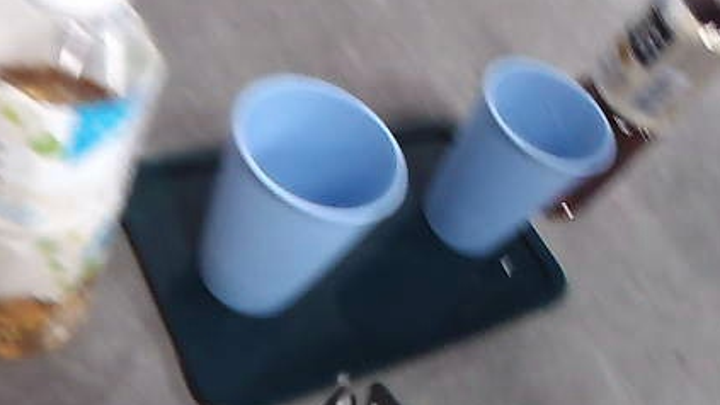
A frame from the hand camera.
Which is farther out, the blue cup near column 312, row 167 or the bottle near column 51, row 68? The blue cup, by depth.
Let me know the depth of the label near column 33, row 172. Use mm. Maybe 253mm.
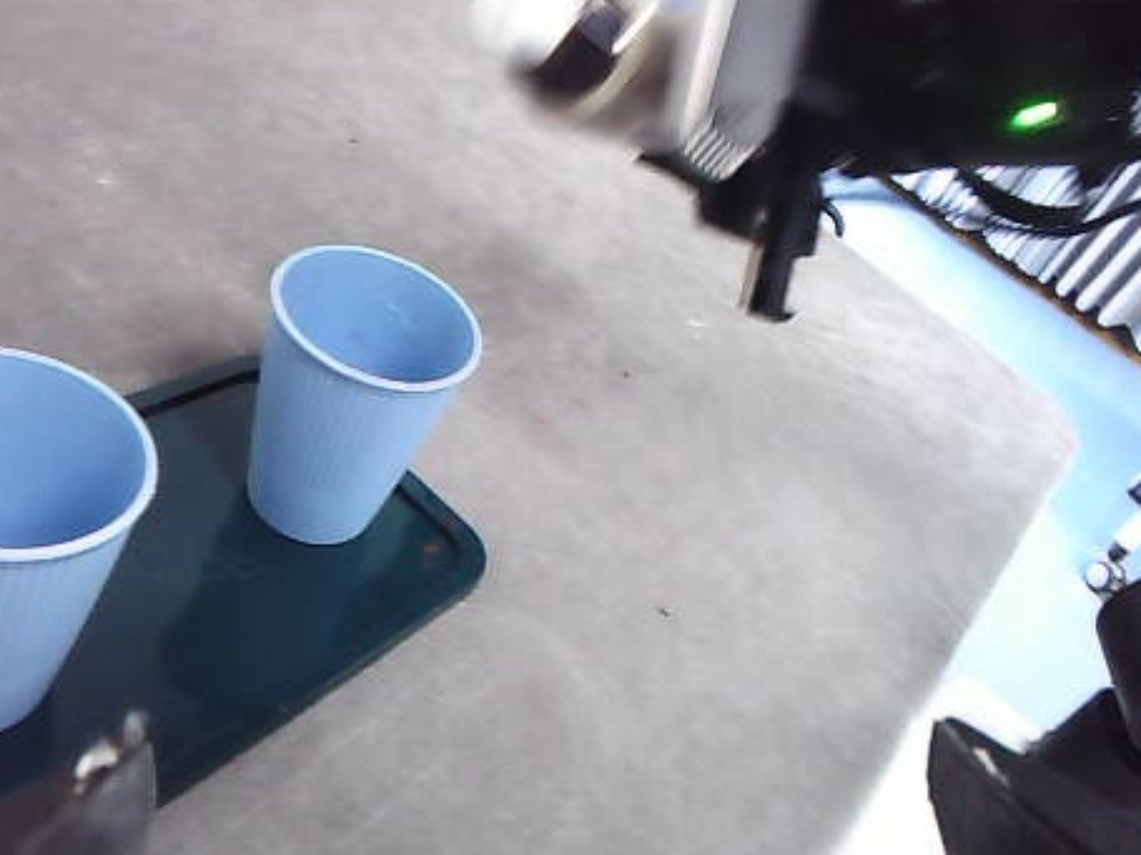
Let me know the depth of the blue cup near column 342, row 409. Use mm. Maybe 428mm.
